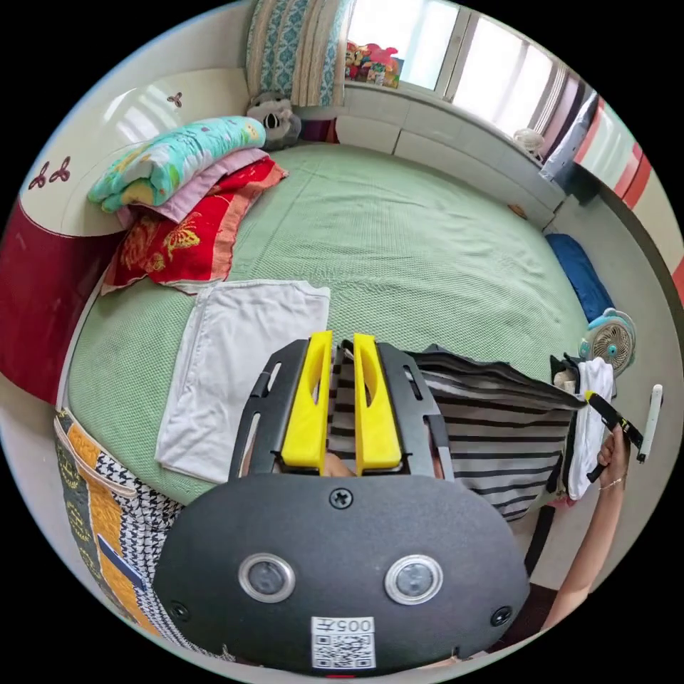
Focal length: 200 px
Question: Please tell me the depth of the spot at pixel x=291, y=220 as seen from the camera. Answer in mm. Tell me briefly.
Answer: Approximately 521 mm.

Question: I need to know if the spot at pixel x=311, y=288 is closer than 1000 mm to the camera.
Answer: yes

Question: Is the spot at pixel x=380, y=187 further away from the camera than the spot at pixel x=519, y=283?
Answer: yes

